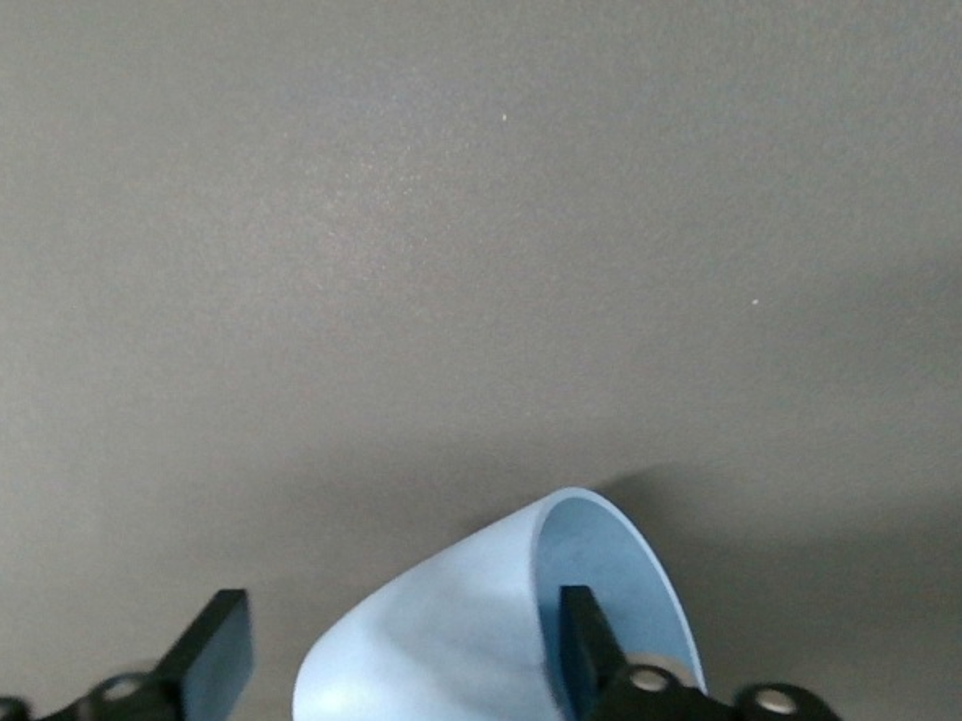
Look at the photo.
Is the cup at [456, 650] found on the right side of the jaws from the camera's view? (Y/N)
Y.
